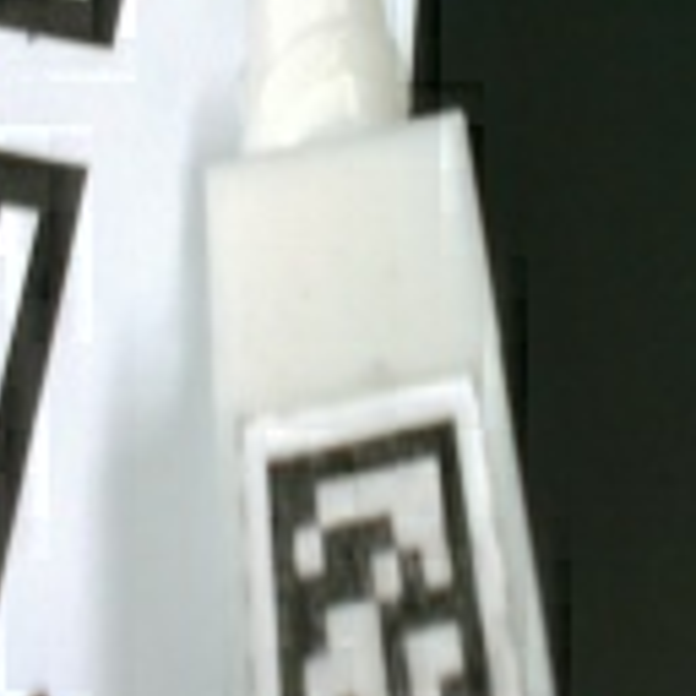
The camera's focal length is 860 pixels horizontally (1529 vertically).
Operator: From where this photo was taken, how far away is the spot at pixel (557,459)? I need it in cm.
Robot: roughly 11.9cm
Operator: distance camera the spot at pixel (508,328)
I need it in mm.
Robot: roughly 125mm
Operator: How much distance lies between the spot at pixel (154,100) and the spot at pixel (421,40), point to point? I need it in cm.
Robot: roughly 4.4cm
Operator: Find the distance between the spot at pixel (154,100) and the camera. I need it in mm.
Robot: roughly 139mm
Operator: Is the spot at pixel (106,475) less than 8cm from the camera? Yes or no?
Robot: no
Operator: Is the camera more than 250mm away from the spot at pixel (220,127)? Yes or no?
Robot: no
